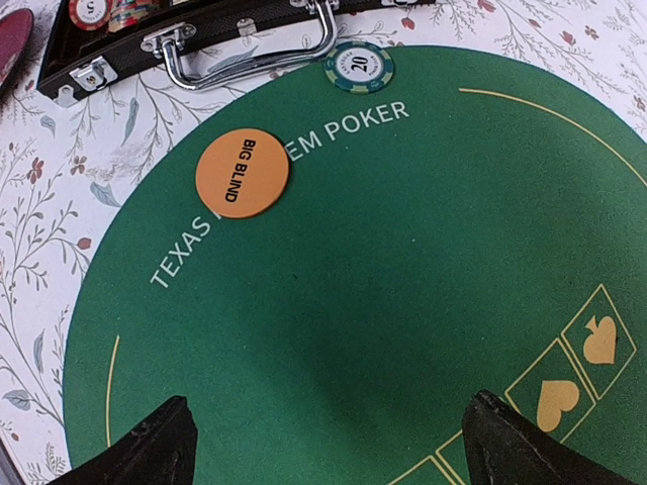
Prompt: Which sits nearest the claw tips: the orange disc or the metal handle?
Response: The orange disc

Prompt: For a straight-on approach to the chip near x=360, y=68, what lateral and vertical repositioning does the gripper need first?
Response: Right 0.8 inches, then up 3.9 inches

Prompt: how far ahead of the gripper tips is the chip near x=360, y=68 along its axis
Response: Approximately 5.6 inches

